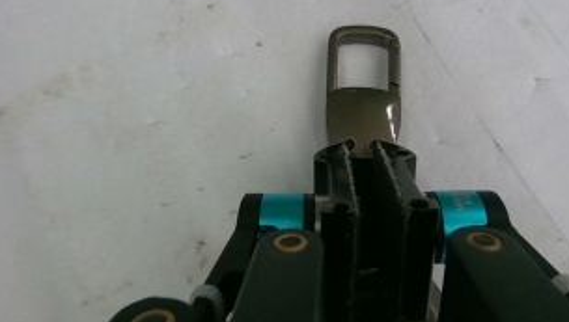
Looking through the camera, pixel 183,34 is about 12.4 cm away.
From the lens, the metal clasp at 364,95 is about 9.6 cm away.
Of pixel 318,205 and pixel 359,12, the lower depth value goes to pixel 318,205.
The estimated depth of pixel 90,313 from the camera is 10.7 cm.
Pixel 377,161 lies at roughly 9.1 cm from the camera.
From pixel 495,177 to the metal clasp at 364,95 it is 4.7 cm.
